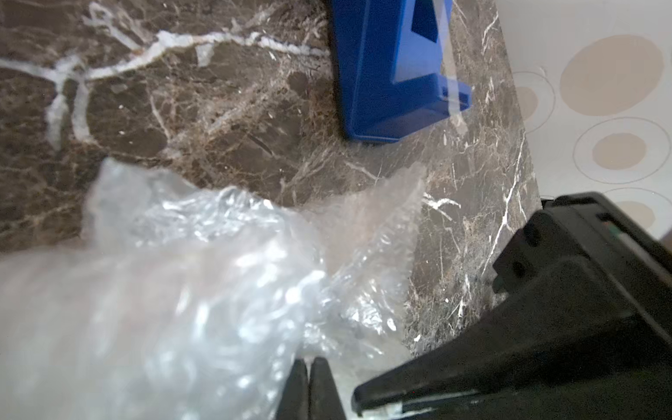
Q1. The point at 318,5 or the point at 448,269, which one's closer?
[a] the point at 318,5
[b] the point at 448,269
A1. [a]

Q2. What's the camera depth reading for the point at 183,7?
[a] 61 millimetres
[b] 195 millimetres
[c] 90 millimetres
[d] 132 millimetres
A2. [d]

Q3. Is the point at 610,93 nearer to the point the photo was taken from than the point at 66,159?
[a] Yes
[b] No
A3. [b]

